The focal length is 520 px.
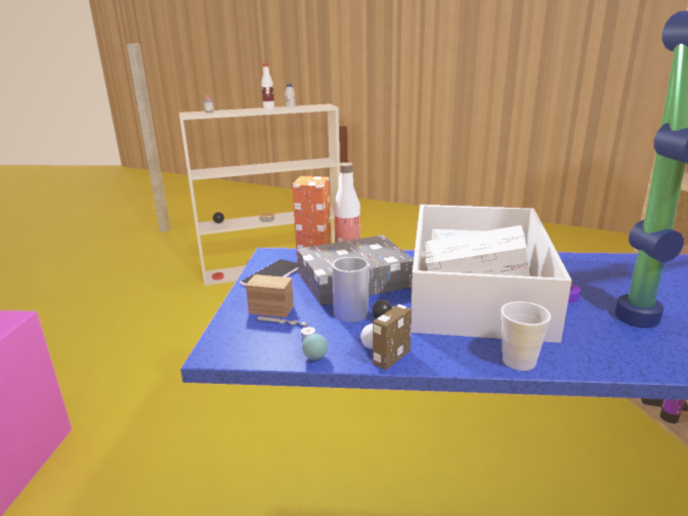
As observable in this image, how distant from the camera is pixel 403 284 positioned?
1.083 m

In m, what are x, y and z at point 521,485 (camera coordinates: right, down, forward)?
(0.559, 0.716, 1.610)

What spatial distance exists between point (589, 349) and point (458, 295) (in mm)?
238

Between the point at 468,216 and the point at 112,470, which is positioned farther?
the point at 112,470

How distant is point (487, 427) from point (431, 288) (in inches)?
46.14

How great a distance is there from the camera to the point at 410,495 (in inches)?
62.63

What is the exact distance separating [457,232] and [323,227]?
30.0cm

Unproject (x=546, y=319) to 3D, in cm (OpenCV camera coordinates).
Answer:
(31.9, 9.7, 80.6)

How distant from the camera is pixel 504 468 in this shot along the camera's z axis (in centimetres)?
167.6

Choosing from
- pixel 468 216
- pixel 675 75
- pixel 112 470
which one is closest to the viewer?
pixel 675 75

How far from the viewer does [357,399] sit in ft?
6.597

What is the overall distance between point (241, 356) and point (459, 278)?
0.392 meters

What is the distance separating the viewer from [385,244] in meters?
1.155

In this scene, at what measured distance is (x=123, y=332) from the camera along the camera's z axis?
2.518 metres

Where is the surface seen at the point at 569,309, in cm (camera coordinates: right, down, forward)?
(43.8, 10.0, 99.2)

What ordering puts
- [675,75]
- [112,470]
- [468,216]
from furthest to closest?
[112,470], [468,216], [675,75]

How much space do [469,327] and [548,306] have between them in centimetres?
13.6

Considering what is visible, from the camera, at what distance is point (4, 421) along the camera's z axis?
156.7cm

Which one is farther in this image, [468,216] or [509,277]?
[468,216]

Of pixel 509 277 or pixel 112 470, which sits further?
pixel 112 470

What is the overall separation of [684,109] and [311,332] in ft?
2.242

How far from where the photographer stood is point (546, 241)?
100.7 cm

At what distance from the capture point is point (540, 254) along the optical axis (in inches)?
41.64
